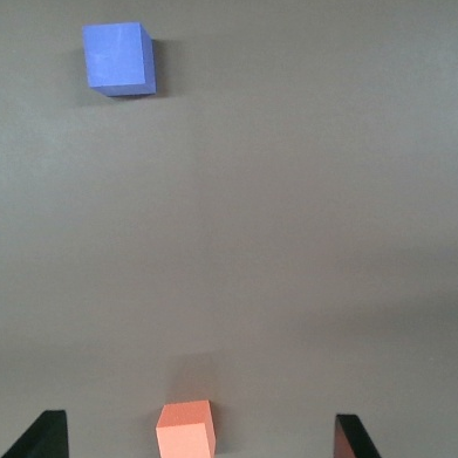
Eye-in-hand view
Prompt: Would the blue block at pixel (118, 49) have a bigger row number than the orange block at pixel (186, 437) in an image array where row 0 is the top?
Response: no

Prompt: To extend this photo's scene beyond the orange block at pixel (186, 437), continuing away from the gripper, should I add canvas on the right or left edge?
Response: left

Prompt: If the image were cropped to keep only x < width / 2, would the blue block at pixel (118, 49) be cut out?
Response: no

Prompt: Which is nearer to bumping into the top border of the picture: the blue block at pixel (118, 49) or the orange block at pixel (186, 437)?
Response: the blue block

